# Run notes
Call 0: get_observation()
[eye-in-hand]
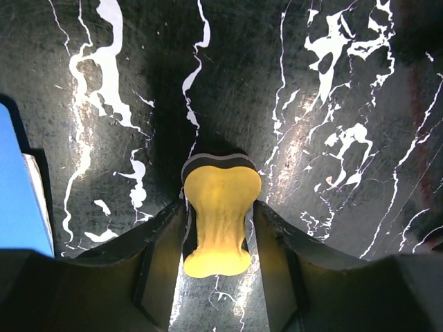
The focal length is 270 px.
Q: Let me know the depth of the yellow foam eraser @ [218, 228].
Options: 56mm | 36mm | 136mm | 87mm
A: 136mm
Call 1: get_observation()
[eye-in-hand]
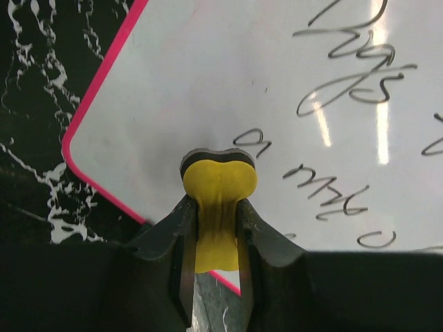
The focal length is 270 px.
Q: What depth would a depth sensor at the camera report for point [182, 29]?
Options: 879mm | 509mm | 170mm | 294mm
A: 170mm
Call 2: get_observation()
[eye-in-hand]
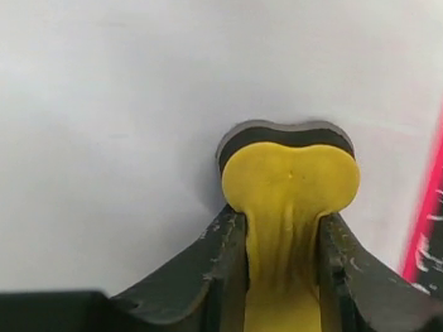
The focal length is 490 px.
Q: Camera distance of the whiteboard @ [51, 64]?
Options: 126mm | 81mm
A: 126mm
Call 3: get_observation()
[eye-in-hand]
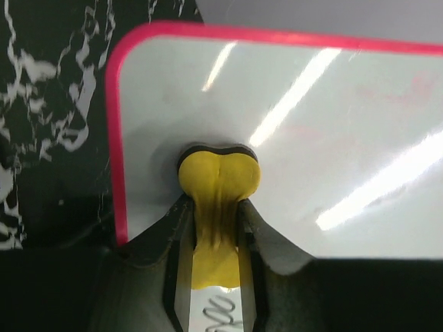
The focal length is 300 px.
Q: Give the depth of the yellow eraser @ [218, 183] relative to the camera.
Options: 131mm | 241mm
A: 131mm
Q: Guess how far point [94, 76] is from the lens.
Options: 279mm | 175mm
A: 175mm
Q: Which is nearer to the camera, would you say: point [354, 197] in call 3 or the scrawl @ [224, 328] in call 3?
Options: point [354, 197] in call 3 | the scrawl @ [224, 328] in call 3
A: point [354, 197] in call 3
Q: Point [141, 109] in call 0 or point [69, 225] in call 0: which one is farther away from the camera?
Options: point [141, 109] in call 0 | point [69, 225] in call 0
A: point [69, 225] in call 0
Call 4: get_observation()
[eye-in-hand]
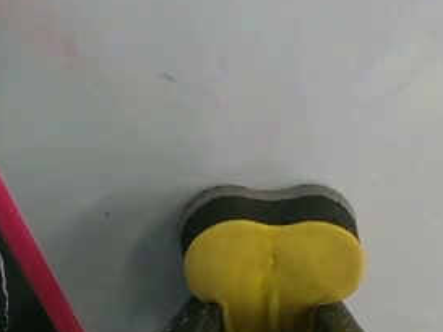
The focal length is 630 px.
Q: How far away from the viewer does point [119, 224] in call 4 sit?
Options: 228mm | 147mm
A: 147mm
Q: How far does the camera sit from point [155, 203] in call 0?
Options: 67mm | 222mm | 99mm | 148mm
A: 148mm
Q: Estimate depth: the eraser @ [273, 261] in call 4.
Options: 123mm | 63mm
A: 123mm
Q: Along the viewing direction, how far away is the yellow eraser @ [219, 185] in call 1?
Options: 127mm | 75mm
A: 127mm
